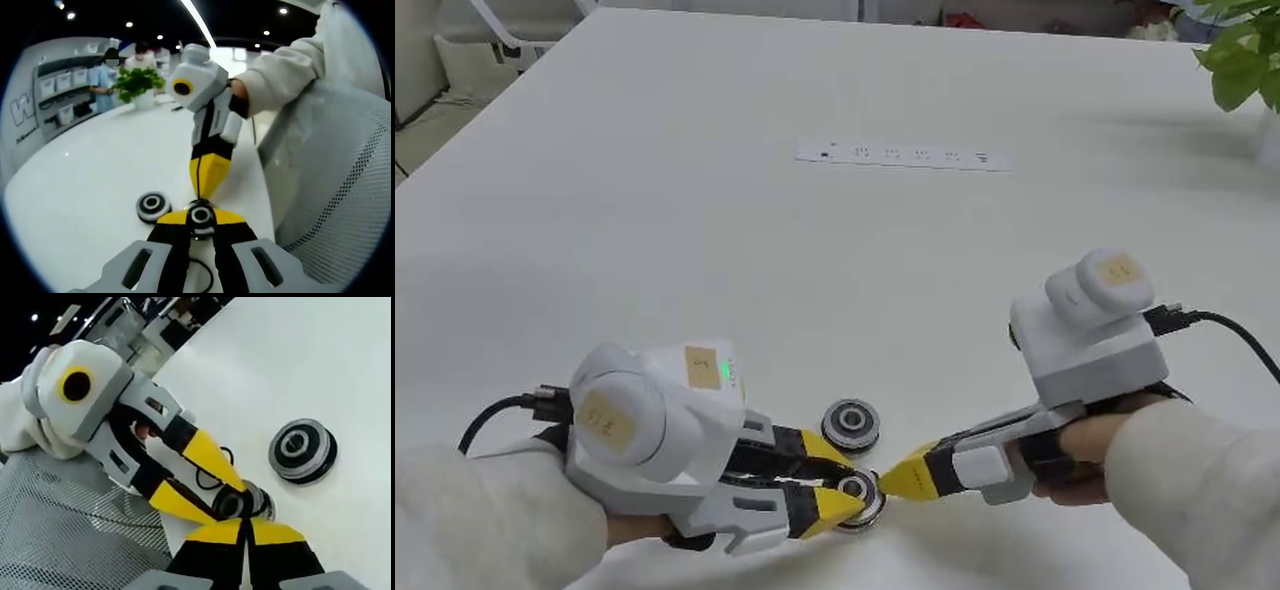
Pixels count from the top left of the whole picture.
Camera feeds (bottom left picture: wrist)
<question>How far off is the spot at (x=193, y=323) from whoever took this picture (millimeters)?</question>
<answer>3576</answer>
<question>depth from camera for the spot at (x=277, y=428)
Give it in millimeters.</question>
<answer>171</answer>
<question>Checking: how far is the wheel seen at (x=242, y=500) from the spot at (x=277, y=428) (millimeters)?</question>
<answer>69</answer>
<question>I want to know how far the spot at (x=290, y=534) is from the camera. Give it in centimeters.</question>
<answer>8.4</answer>
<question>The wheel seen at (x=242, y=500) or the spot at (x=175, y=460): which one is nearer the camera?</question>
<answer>wheel seen at (x=242, y=500)</answer>
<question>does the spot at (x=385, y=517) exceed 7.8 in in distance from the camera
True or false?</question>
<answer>false</answer>
